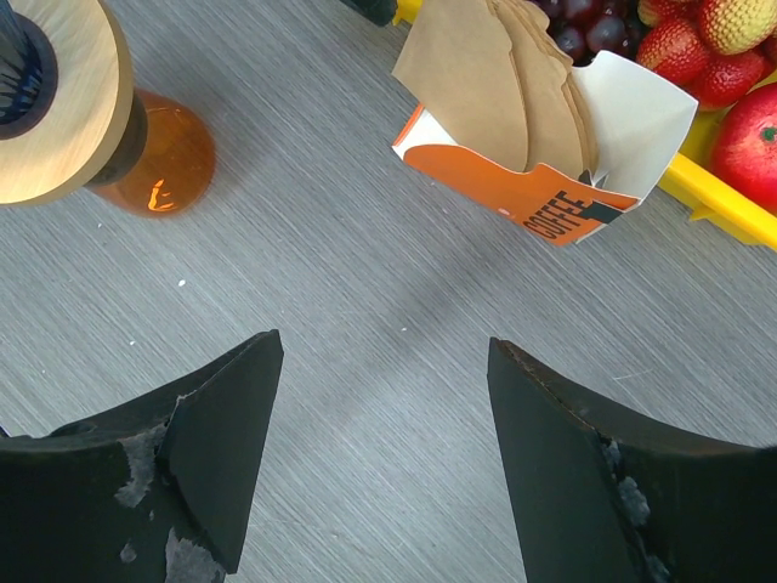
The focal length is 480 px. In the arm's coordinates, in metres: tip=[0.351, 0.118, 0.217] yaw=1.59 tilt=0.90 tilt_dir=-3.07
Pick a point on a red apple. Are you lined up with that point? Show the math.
Red apple: at (743, 163)
Where the gripper would land if lowered straight down: (404, 321)
Offset right in the image ~ 0.200 m
Offset up in the image ~ 0.096 m
Image right, in the arm's axes = (cos(yaw), sin(yaw)) = (cos(1.59), sin(1.59)) = (-0.019, 1.000)
Image up, in the arm's axes = (-sin(yaw), cos(yaw)) = (-1.000, -0.019)
Move = offset right * image right + offset up * image up = 0.200 * (-0.019, 1.000) + 0.096 * (-1.000, -0.019) = (-0.100, 0.198) m
Target = tip + move = (0.351, 0.118) + (-0.100, 0.198) = (0.251, 0.316) m
Length of the move = sqrt((-0.100)**2 + 0.198**2) = 0.222 m
Lined up (within 0.02 m)? 0.222 >= 0.02, so no
